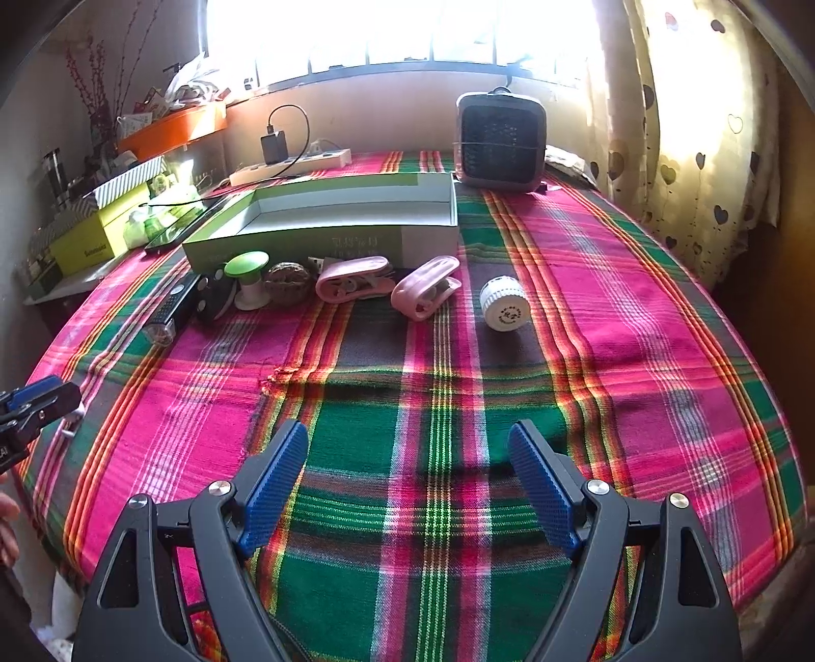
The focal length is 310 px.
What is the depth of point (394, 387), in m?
0.15
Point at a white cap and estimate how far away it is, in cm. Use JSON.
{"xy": [503, 303], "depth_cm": 15.9}
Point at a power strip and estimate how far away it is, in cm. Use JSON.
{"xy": [291, 166], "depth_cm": 49.6}
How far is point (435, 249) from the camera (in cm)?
20.9
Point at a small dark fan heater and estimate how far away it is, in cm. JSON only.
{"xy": [500, 143], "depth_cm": 31.0}
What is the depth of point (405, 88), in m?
0.50
